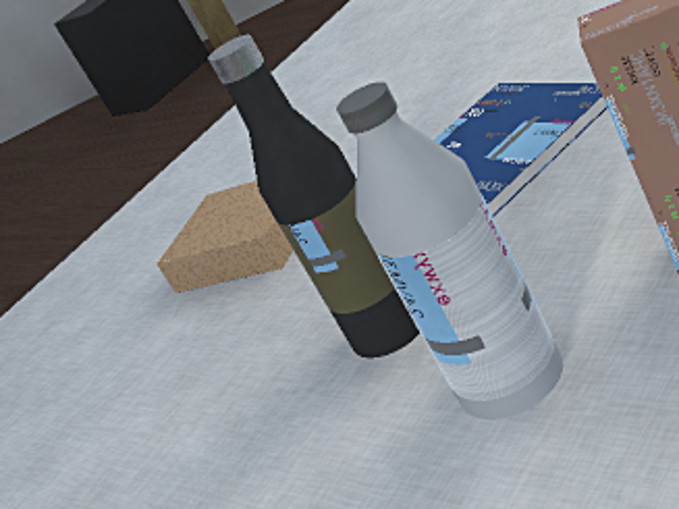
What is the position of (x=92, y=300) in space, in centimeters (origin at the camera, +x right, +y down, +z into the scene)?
(-23.9, 4.3, 106.2)

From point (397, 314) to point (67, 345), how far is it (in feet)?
1.295

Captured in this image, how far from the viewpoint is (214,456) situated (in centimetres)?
74.5

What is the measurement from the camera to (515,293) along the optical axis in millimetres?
611

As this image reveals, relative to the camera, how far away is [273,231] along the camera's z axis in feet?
3.023

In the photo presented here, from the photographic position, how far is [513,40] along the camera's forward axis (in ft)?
3.607

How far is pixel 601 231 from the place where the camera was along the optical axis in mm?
743

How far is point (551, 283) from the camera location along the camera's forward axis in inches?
28.42

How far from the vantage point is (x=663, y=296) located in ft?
2.154

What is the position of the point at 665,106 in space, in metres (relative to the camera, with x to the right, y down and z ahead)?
(0.183, -0.083, 0.606)

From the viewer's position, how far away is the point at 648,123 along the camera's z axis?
613mm

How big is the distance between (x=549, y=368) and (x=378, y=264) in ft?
0.462

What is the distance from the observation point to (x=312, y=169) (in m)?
0.682

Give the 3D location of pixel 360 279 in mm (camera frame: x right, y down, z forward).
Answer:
(14, 16, 716)
